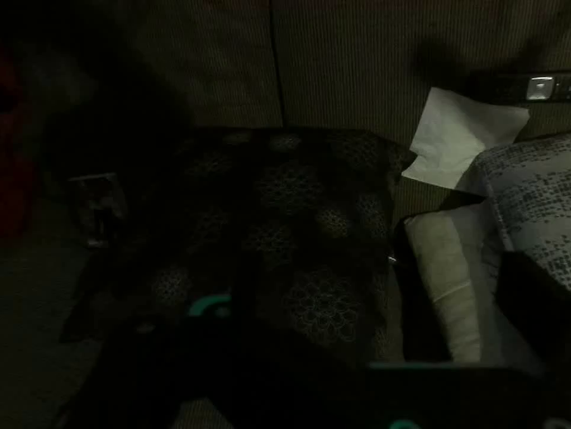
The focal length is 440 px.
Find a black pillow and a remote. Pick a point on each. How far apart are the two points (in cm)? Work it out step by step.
Black pillow: pixel (289, 190), depth: about 62.6 cm
Remote: pixel (567, 86), depth: about 65.9 cm
Offset across the image: about 44.6 cm
Depth offset = 65.9 - 62.6 = 3.3 cm
Total distance = sqrt(offset across the image^2 + depth offset^2) = sqrt(44.6^2 + 3.3^2) = 44.7 cm
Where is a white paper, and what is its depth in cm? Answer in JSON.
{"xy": [454, 139], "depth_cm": 73.1}
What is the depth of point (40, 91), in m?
0.836
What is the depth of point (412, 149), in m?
0.754
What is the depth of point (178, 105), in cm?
80.6
